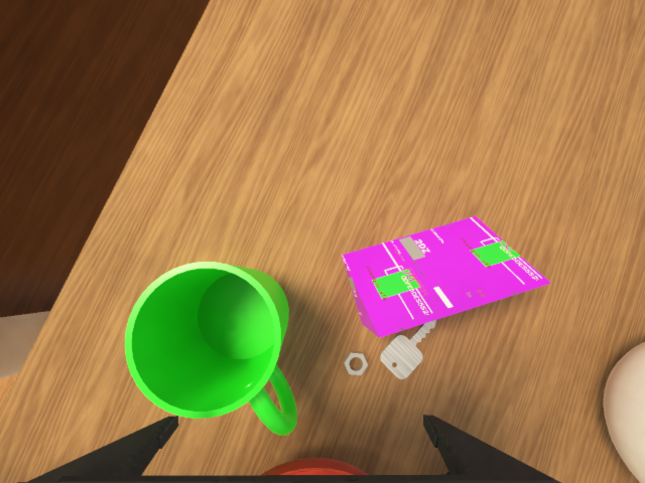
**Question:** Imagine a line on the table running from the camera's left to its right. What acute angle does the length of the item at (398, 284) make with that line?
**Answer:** Approx. 16 deg

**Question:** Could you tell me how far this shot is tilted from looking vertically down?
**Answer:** Approx. 7 deg

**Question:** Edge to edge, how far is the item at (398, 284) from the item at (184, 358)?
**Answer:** Approx. 0.052 m

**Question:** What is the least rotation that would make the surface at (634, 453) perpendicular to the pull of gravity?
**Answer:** Approx. 83 deg

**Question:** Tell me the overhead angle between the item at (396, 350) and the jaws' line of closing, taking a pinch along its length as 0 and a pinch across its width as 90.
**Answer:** Approx. 45 deg

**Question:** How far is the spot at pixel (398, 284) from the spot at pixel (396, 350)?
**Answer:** Approx. 0.061 m

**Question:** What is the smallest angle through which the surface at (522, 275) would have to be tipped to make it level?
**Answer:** Approx. 46 deg

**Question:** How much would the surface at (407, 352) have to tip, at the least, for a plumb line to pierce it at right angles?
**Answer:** Approx. 0 deg

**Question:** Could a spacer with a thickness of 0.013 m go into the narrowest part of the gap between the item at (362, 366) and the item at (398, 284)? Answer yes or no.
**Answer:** Yes

